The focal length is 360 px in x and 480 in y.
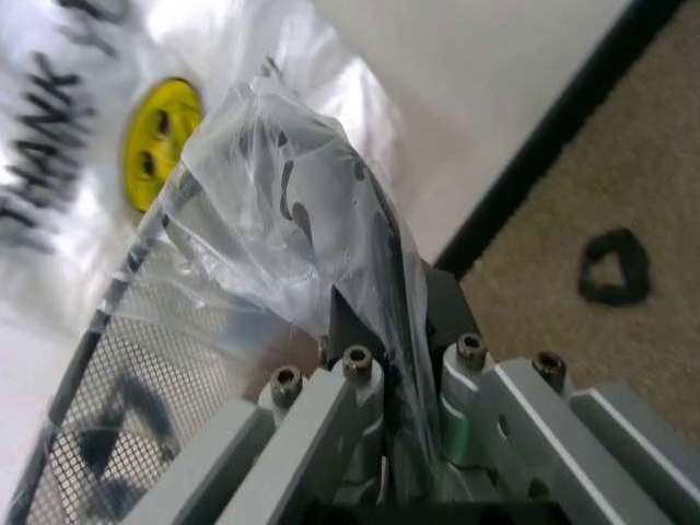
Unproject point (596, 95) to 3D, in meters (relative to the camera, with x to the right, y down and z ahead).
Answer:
(0.297, -0.151, 0.417)

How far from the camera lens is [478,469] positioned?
95 millimetres

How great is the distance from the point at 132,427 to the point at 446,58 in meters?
0.36

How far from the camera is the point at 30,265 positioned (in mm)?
332

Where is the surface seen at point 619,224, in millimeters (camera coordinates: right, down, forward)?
(288, -32, 371)

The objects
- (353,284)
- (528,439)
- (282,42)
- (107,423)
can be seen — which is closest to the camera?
(528,439)

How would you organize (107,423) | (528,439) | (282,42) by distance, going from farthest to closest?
(282,42)
(107,423)
(528,439)

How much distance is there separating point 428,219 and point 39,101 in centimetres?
39.7

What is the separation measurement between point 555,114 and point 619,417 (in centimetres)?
43.1

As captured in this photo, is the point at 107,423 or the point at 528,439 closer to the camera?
the point at 528,439

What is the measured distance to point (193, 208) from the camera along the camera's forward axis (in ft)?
0.58

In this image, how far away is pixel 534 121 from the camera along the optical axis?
1.386ft

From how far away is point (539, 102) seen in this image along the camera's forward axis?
412 millimetres

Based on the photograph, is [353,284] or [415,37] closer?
[353,284]

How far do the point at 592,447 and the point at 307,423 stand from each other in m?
0.05

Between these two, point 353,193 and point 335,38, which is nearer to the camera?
point 353,193

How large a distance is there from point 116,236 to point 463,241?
406mm

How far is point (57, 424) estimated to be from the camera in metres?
0.18

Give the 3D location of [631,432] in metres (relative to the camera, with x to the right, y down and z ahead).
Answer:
(0.054, 0.024, 0.067)

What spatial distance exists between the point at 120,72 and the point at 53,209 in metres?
0.12

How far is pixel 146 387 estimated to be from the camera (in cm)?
20.1

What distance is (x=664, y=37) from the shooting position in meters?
0.39

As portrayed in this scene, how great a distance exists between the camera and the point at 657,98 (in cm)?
37.6
